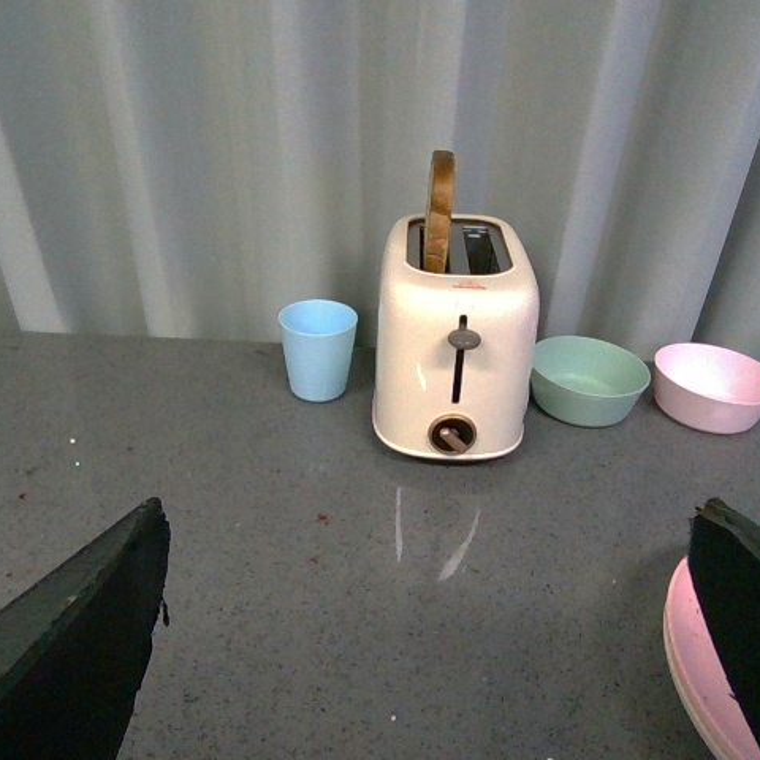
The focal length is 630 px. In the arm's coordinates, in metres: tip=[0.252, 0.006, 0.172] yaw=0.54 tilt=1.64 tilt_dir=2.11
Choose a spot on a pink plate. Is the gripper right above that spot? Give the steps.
Pink plate: at (684, 664)
Going straight down, the gripper lands: below the image
Error right in the image ≈ 0.185 m
Error up in the image ≈ 0.177 m
Image right, in the arm's axes = (cos(yaw), sin(yaw)) = (cos(0.54), sin(0.54)) = (0.858, 0.514)
Image up, in the arm's axes = (-sin(yaw), cos(yaw)) = (-0.514, 0.858)
Move = error right × image right + error up × image up = 0.185 × (0.858, 0.514) + 0.177 × (-0.514, 0.858) = (0.068, 0.247) m
New position = tip + move = (0.252, 0.006) + (0.068, 0.247) = (0.320, 0.253) m
Distance to move = √(0.068² + 0.247²) = 0.256 m
Lined up (within 0.02 m)? 0.256 ≥ 0.02, so no
